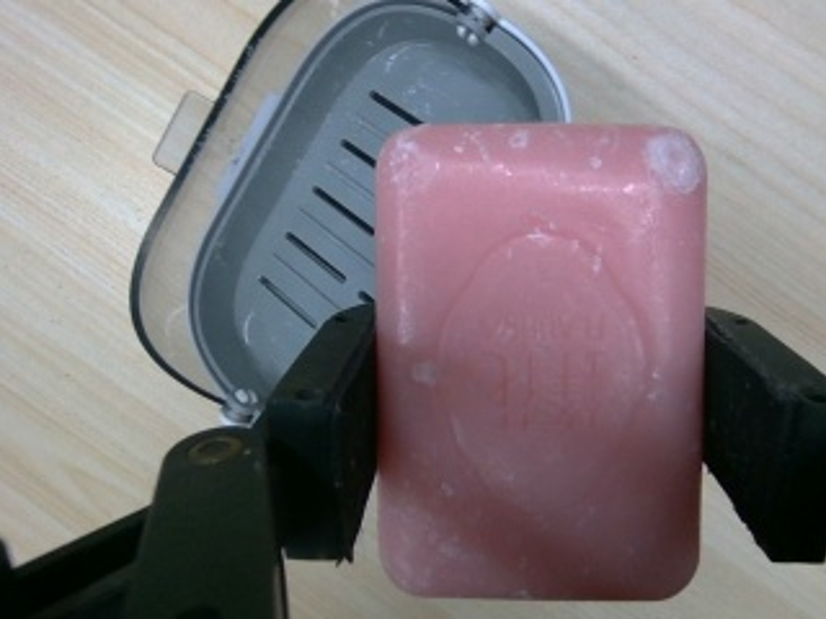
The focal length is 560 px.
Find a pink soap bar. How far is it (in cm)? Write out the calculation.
Position in the image: (543, 215)
Opposite edges: (380, 361), (700, 361)
Apparent size = 700 - 380 = 320 px
Physical size: about 4.7 cm
Depth = focal length * physical size / apparent size = 560 * 4.7 / 320 = 8.2 cm
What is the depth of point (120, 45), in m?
0.199
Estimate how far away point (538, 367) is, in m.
0.079
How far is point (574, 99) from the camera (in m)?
0.187
